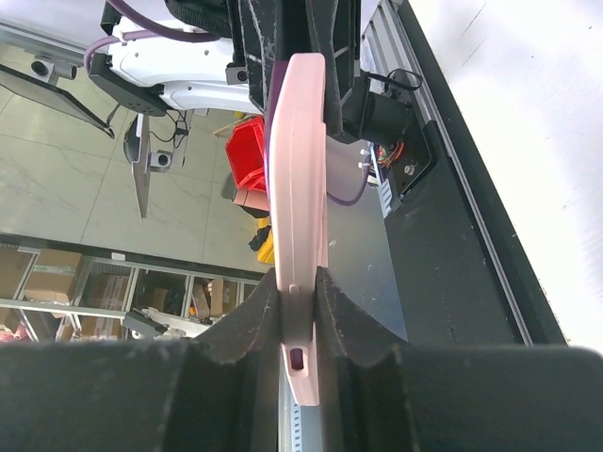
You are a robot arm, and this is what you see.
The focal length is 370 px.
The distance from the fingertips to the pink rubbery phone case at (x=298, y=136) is 2.9 in.
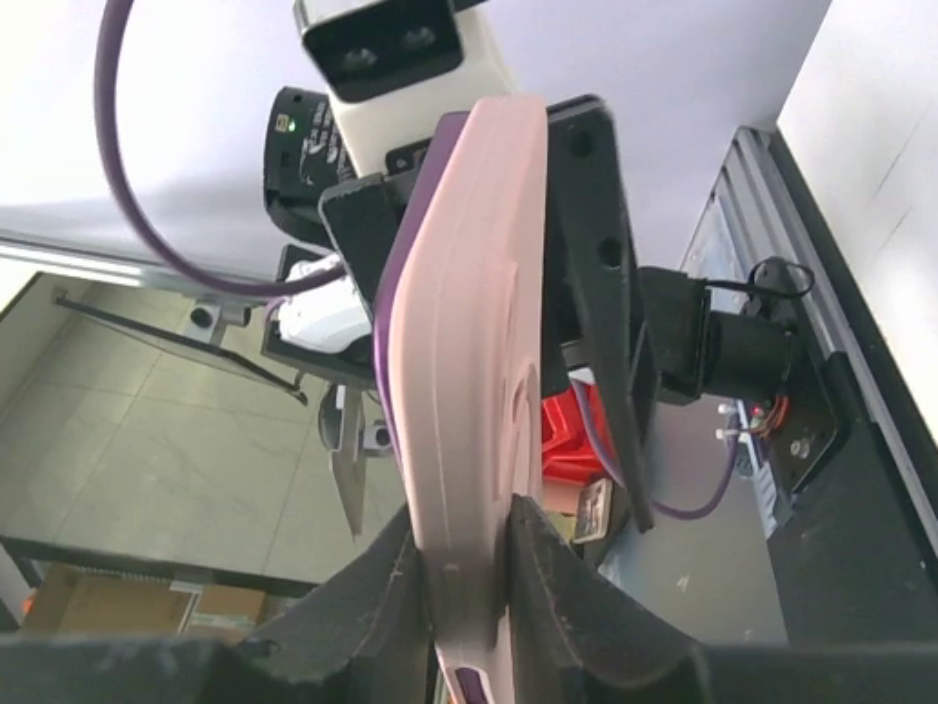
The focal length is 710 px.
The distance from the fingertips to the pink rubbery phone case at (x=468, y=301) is 2.6 in.
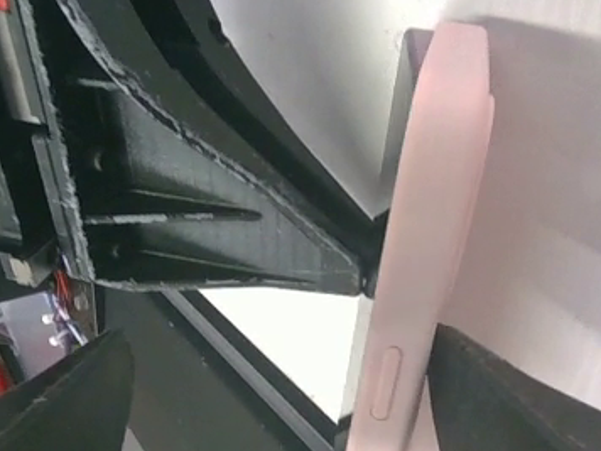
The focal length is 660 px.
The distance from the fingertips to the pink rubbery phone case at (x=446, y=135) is 2.6 in.
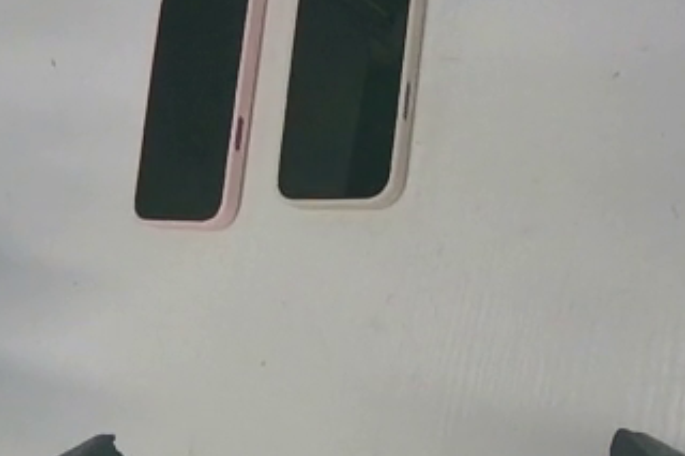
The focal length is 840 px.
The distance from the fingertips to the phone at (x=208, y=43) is 15.6 in.
